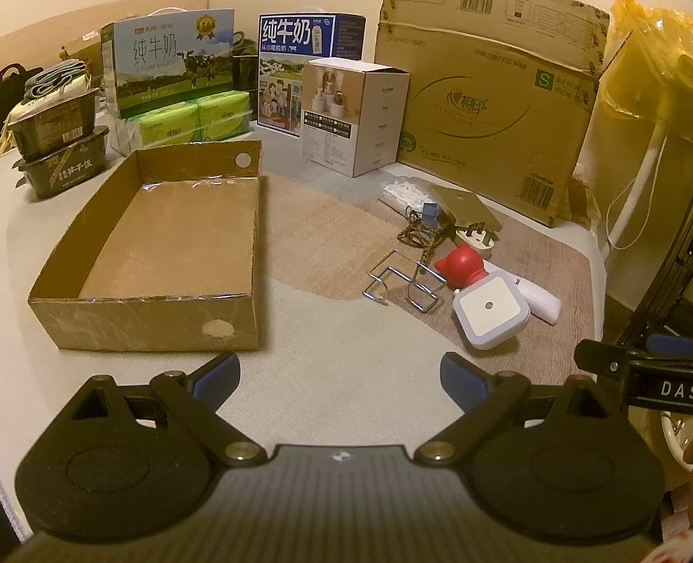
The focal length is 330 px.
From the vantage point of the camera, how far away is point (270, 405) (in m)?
0.237

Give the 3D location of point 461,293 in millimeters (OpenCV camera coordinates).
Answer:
(114, 12, 317)

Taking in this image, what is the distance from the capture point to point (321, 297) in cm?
32.7

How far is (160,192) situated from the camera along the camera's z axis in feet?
1.457

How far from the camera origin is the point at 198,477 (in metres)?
0.050

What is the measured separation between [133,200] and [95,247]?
0.440ft

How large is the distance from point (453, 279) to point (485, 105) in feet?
1.059

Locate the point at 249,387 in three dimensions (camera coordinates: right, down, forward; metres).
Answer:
(-0.076, 0.083, 0.245)

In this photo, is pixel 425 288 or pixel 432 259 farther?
pixel 432 259

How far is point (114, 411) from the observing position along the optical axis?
0.064 m

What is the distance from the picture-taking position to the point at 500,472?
0.167ft

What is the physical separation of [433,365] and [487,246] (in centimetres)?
19.4

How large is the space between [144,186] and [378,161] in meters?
0.404

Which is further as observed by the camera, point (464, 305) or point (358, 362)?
point (464, 305)

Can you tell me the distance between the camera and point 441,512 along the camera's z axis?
0.146 feet

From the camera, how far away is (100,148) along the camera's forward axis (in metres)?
0.477

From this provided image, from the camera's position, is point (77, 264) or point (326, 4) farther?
point (326, 4)

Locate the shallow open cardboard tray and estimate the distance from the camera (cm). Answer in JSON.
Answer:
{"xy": [144, 320], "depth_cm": 22.4}
